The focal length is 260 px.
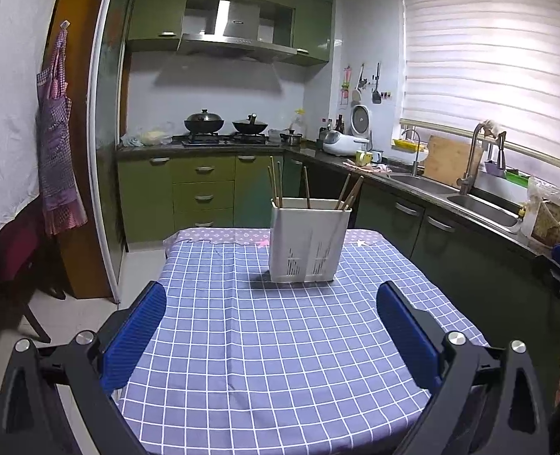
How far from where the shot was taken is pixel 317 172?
1635mm

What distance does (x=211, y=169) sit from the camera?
1.798 meters

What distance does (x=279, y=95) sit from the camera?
2.316 m

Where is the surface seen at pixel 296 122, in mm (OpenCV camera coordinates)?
(176, -1064, 2456)

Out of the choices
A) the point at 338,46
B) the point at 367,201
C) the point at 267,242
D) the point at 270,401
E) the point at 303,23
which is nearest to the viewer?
the point at 270,401

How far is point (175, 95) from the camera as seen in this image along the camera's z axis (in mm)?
1898

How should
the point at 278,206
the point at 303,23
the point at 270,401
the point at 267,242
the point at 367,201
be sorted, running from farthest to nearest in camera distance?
the point at 303,23
the point at 367,201
the point at 267,242
the point at 278,206
the point at 270,401

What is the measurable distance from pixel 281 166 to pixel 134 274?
1400mm

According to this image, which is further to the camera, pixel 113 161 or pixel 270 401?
pixel 113 161

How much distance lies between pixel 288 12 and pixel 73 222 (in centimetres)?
233.3

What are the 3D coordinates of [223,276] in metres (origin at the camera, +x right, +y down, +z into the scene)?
(-0.114, 0.100, 0.507)

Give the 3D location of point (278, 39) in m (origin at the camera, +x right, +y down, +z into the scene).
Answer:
(0.004, -1.750, 1.934)

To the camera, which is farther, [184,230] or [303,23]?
[303,23]

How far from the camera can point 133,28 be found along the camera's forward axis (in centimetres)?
121.5

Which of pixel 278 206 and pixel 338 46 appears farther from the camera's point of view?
pixel 338 46

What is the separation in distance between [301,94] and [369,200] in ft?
5.597

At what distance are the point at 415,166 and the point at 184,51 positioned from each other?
6.550 ft

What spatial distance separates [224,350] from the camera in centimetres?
33.7

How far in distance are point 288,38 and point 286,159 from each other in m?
1.112

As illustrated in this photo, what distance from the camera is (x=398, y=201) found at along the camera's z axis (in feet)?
3.535

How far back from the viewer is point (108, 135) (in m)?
1.288

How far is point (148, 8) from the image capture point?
3.870ft

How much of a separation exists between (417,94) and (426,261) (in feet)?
4.103
